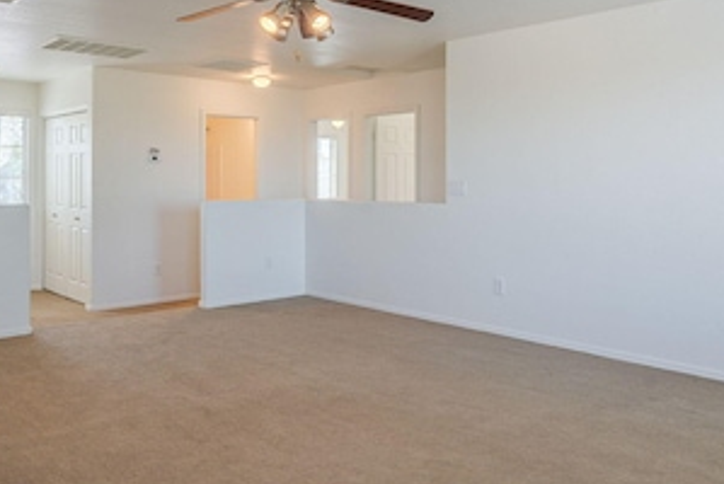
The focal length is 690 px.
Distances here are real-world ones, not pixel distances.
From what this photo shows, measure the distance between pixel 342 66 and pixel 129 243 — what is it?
9.82ft

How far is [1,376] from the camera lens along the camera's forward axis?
458 cm

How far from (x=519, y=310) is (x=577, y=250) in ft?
2.43

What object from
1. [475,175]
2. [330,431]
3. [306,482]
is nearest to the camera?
[306,482]

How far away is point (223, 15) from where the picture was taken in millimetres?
4777

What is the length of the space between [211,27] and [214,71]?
2.21 meters

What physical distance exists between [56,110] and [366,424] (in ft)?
20.0

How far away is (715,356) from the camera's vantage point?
15.1 ft

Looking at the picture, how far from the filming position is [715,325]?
456cm

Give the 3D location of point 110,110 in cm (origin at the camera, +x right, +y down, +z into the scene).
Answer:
(-268, -142, 720)

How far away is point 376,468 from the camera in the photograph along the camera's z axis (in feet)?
10.4

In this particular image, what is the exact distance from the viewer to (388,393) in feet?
13.9

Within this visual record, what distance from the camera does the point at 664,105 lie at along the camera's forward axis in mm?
4656

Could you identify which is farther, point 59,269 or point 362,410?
point 59,269

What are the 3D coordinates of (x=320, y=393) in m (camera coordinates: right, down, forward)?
(-0.25, 0.88, 4.24)

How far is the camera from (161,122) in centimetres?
761

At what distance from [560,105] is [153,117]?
4.50 metres

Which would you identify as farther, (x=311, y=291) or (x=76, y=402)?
(x=311, y=291)

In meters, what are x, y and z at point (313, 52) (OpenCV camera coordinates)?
(-0.45, -1.78, 6.24)

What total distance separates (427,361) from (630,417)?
4.92 ft

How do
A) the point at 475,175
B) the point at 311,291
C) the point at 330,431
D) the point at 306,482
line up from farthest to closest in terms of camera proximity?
the point at 311,291
the point at 475,175
the point at 330,431
the point at 306,482

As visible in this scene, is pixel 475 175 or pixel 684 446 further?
pixel 475 175

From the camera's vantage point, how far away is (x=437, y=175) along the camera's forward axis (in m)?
7.47
